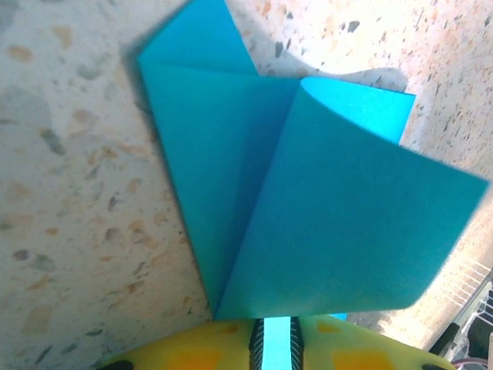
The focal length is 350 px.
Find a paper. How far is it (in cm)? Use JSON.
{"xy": [313, 217], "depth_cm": 5.9}
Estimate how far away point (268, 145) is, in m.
0.062
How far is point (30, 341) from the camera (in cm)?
5.2
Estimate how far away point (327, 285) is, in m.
0.064
